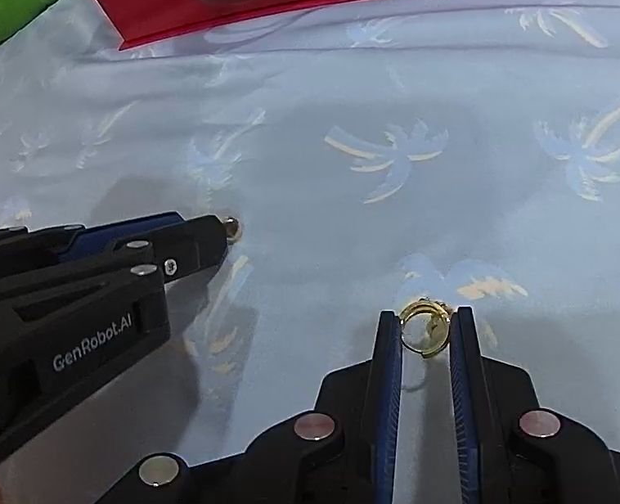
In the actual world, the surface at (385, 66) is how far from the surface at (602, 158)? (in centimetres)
11.1 centimetres
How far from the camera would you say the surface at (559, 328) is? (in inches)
5.4 inches
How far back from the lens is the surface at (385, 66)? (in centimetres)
22.5 centimetres
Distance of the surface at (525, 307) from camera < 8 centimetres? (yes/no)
No
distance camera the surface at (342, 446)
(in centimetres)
7.9 centimetres
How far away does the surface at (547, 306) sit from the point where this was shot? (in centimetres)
14.1 centimetres
